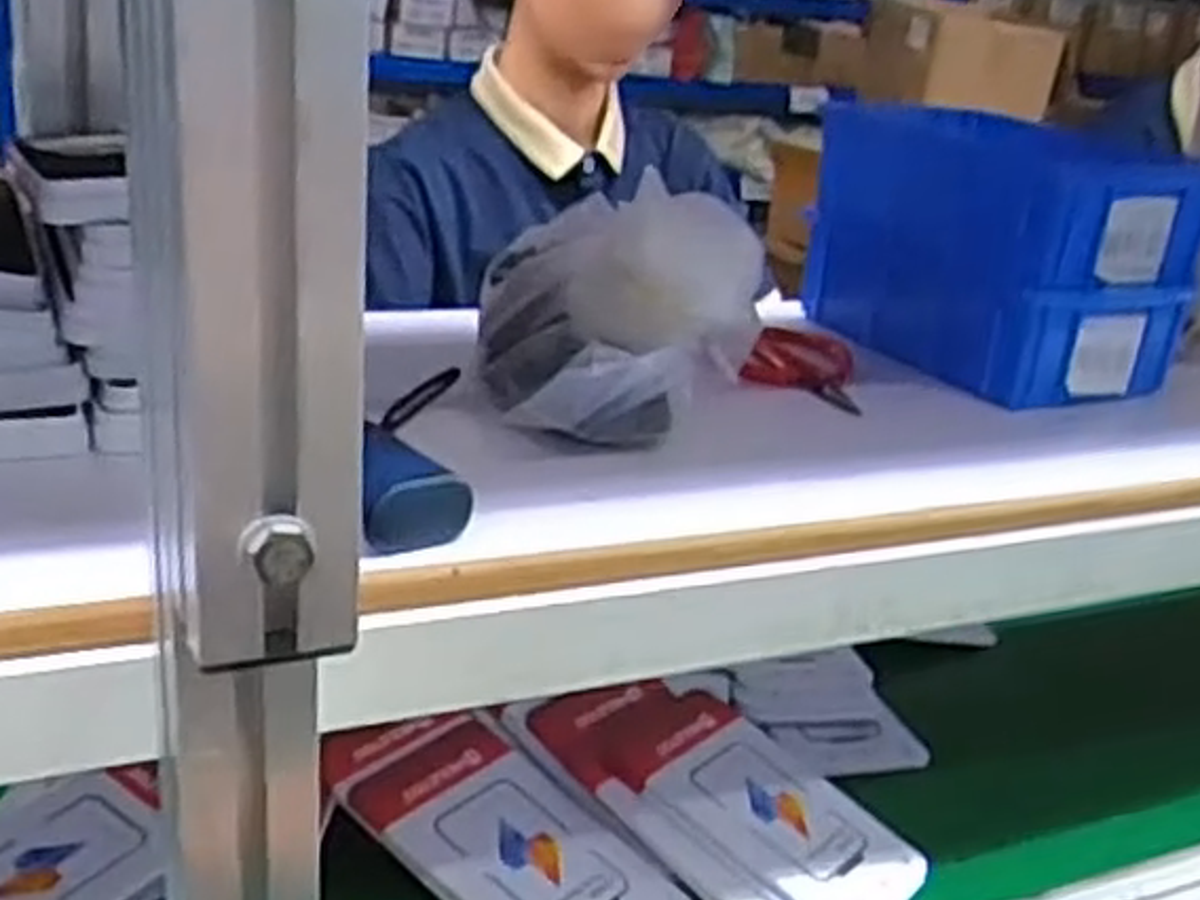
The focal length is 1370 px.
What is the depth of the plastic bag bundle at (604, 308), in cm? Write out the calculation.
Edge pixels: (478, 317), (759, 317)
Physical size ~ 12.0 cm
Size in the image = 759 - 478 = 281 px
Distance from the camera = focal length * physical size / size in the image = 1370 * 12.0 / 281 = 58.5 cm
